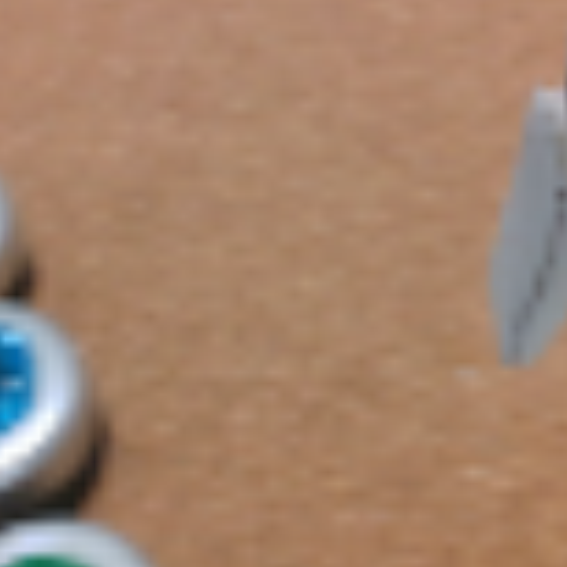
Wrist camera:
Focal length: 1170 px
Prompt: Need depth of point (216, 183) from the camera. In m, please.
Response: 0.433

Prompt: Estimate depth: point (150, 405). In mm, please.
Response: 375

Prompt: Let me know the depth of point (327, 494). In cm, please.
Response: 34.9

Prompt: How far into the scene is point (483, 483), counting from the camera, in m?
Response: 0.347

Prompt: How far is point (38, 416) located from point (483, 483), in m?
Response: 0.131

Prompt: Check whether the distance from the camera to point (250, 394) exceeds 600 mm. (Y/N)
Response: N.

